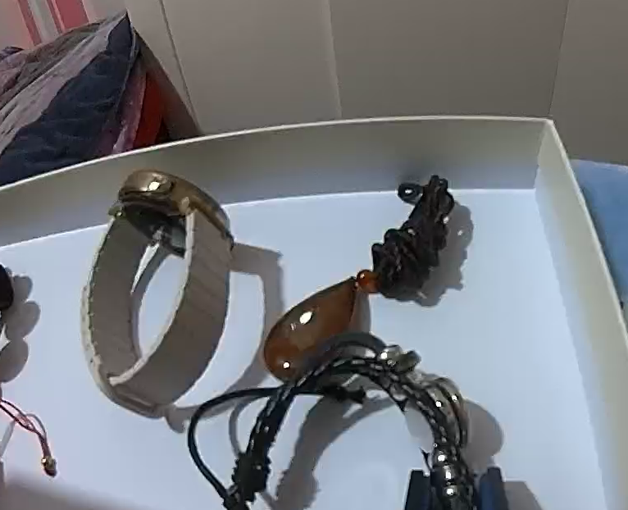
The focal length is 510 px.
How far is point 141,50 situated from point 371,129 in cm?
91.0

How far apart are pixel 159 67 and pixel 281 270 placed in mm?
925

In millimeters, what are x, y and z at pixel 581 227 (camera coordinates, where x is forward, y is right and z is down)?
(132, 76, -10)

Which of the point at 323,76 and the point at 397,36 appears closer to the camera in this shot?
the point at 397,36

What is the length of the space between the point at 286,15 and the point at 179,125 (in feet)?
1.14

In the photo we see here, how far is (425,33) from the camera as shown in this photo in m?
0.81

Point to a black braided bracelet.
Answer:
(284, 421)

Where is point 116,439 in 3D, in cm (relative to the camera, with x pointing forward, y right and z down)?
(14.8, -6.7, 5.5)

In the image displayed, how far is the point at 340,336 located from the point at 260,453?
1.54 inches

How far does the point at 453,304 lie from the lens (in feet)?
0.51

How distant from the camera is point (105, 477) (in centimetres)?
14.0

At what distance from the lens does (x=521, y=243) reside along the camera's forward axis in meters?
0.17

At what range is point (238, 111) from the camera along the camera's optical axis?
3.311ft

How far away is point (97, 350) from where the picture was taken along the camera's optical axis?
0.15 m

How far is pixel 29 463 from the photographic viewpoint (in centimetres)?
14.9

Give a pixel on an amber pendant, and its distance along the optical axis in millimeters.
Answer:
(317, 330), 148 millimeters

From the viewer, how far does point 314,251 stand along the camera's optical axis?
0.589 ft

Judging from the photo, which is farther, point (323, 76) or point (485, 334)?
point (323, 76)

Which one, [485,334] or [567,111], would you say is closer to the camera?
[485,334]
